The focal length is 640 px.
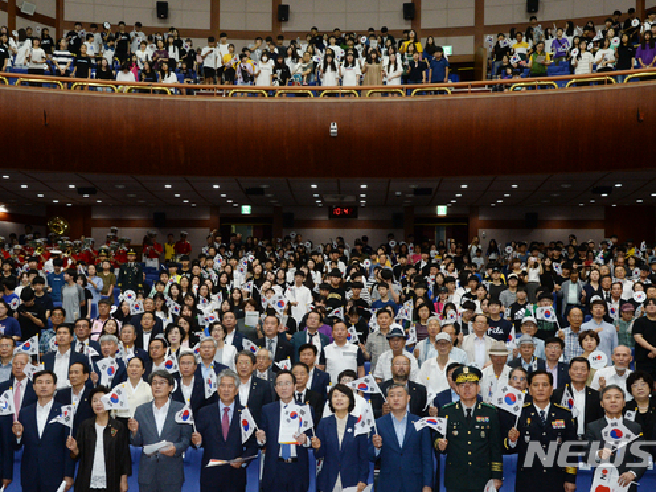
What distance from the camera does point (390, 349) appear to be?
705 cm

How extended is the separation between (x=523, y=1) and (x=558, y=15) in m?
1.24

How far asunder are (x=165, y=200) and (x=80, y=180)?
161 inches

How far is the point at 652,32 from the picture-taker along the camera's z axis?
14.2 meters

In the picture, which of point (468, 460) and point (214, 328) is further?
point (214, 328)

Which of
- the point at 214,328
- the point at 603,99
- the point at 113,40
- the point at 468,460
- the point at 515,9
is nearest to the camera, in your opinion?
the point at 468,460

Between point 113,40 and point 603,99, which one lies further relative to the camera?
point 113,40

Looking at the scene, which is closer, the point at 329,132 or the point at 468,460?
the point at 468,460

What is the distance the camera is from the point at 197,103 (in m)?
14.3

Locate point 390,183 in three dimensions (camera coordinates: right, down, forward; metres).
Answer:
(1.63, -1.64, 16.92)

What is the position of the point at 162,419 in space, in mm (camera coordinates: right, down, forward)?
(-1366, 1430, 5236)

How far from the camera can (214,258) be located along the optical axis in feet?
46.5

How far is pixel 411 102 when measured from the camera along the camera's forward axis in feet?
47.0

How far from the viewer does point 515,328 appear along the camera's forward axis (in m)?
9.03

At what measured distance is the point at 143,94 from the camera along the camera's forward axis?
1419 centimetres

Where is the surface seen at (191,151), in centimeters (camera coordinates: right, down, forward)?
(-318, -219, 1479)

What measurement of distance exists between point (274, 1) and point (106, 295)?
14986mm

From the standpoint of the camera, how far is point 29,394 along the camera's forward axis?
5665 mm

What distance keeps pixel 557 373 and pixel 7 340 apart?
560 cm

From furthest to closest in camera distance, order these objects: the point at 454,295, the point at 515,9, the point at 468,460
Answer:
the point at 515,9 → the point at 454,295 → the point at 468,460

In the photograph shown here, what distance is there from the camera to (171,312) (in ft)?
30.7

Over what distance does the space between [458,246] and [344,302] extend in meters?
8.74

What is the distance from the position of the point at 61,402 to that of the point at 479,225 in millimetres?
18037
